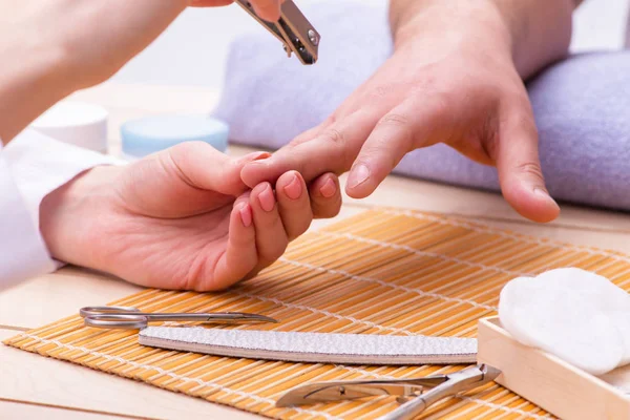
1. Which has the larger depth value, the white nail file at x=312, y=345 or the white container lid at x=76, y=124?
white container lid
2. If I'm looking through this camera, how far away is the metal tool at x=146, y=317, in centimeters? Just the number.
65.0
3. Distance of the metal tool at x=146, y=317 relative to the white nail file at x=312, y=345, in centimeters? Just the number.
8.5
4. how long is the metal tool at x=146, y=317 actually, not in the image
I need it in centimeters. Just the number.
9.4
